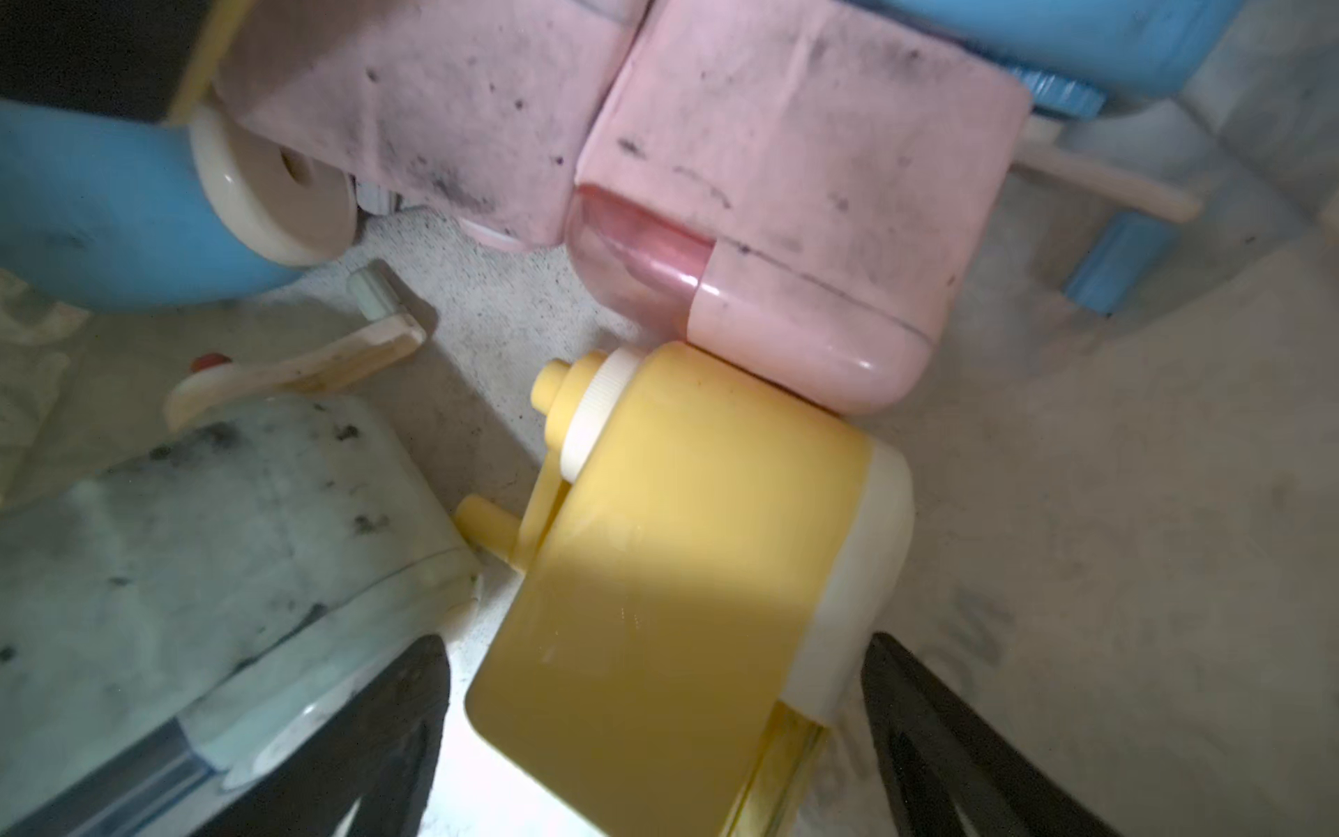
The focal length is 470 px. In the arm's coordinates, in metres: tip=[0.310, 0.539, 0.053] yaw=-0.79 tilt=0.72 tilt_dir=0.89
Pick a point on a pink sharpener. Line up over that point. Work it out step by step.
Pink sharpener: at (796, 217)
Spot straight below the gripper: (672, 643)
Error right in the image ≈ 0.026 m
Error up in the image ≈ 0.077 m
Image right, in the arm's axes = (cos(yaw), sin(yaw)) = (cos(-0.79), sin(-0.79)) = (0.704, -0.710)
Image up, in the arm's axes = (-sin(yaw), cos(yaw)) = (0.710, 0.704)
Move = error right × image right + error up × image up = 0.026 × (0.704, -0.710) + 0.077 × (0.710, 0.704) = (0.073, 0.036) m
Target = tip + move = (0.310, 0.539) + (0.073, 0.036) = (0.383, 0.575) m
Length of the move = √(0.073² + 0.036²) = 0.081 m
Lined up before moving (within 0.02 m)? 0.081 ≥ 0.02, so no
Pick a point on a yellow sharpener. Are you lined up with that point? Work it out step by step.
Yellow sharpener: at (674, 552)
Spot straight below the gripper: (672, 643)
Error right in the image ≈ 0.004 m
Error up in the image ≈ 0.024 m
Image right, in the arm's axes = (cos(yaw), sin(yaw)) = (cos(-0.79), sin(-0.79)) = (0.704, -0.710)
Image up, in the arm's axes = (-sin(yaw), cos(yaw)) = (0.710, 0.704)
Move = error right × image right + error up × image up = 0.004 × (0.704, -0.710) + 0.024 × (0.710, 0.704) = (0.020, 0.014) m
Target = tip + move = (0.310, 0.539) + (0.020, 0.014) = (0.330, 0.553) m
Length of the move = √(0.020² + 0.014²) = 0.024 m
Lined up (within 0.02 m)? 0.024 ≥ 0.02, so no
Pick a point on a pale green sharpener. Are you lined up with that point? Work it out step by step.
Pale green sharpener: at (217, 542)
Spot straight below the gripper: (672, 643)
Error right in the image ≈ -0.080 m
Error up in the image ≈ 0.024 m
Image right, in the arm's axes = (cos(yaw), sin(yaw)) = (cos(-0.79), sin(-0.79)) = (0.704, -0.710)
Image up, in the arm's axes = (-sin(yaw), cos(yaw)) = (0.710, 0.704)
Move = error right × image right + error up × image up = -0.080 × (0.704, -0.710) + 0.024 × (0.710, 0.704) = (-0.039, 0.074) m
Target = tip + move = (0.310, 0.539) + (-0.039, 0.074) = (0.271, 0.613) m
Length of the move = √((-0.039)² + 0.074²) = 0.084 m
Lined up (within 0.02 m)? 0.084 ≥ 0.02, so no
